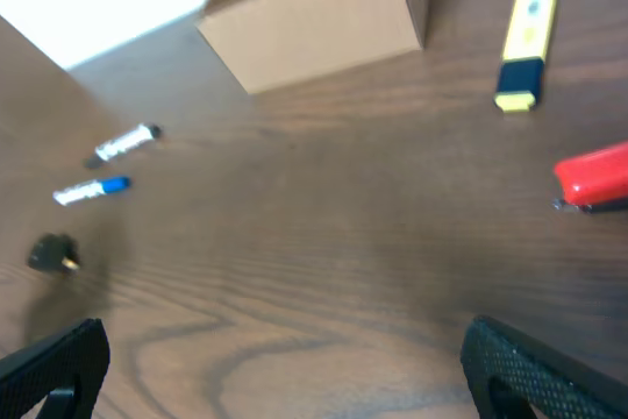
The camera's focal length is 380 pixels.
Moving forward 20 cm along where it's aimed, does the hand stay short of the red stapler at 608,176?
No

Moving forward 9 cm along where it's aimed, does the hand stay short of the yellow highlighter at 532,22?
Yes

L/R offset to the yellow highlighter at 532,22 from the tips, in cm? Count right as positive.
17.2

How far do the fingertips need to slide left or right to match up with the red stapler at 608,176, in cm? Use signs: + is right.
15.0

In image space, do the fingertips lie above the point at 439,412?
Yes

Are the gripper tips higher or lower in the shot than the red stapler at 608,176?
Lower

